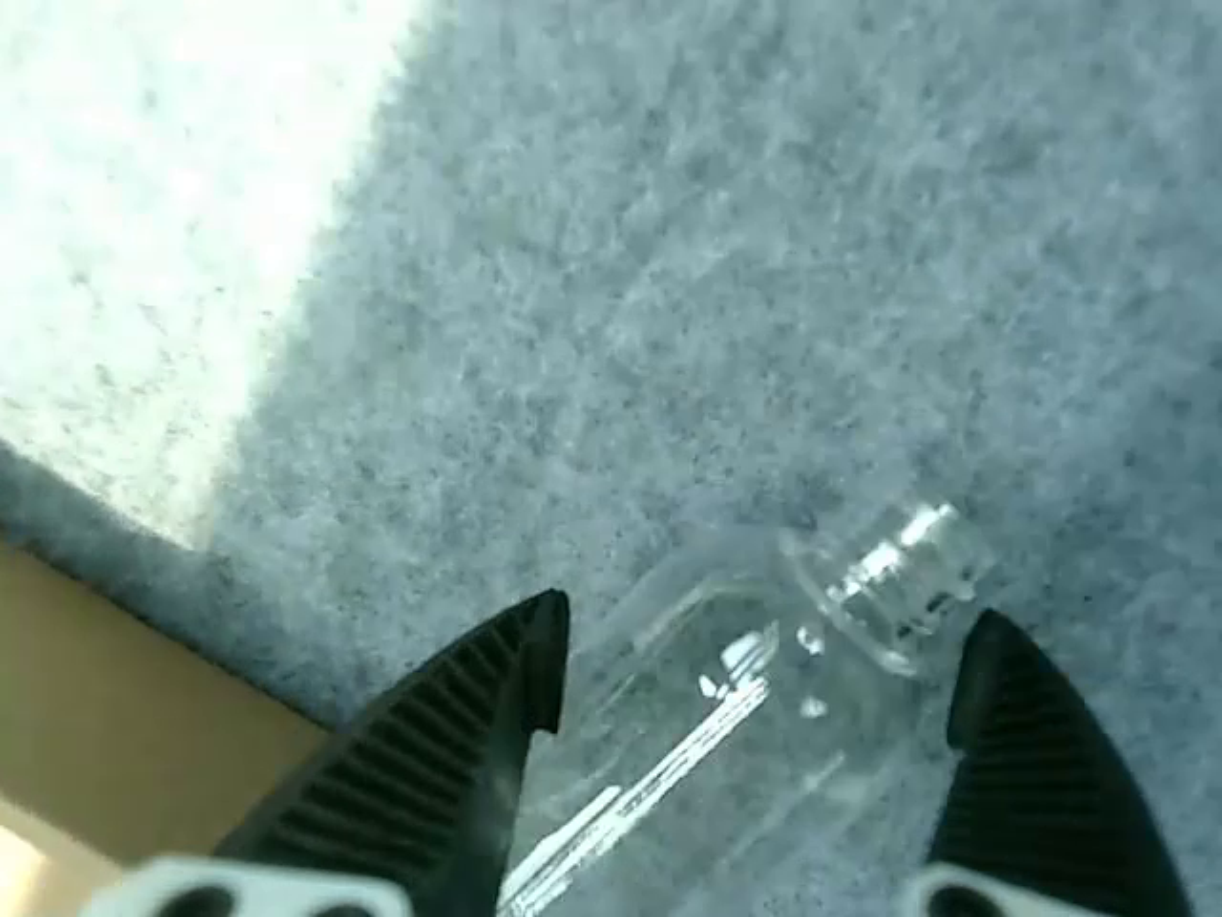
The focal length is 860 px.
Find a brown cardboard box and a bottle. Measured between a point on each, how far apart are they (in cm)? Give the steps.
Brown cardboard box: pixel (138, 749), depth: about 12.6 cm
Bottle: pixel (749, 705), depth: about 14.2 cm
Offset in the image plane: about 9.1 cm
Depth offset = 14.2 - 12.6 = 1.6 cm
Distance = sqrt(offset in the image plane^2 + depth offset^2) = sqrt(9.1^2 + 1.6^2) = 9.2 cm
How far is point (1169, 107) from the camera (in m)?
0.108
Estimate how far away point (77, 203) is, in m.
0.126
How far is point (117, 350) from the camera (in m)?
0.132
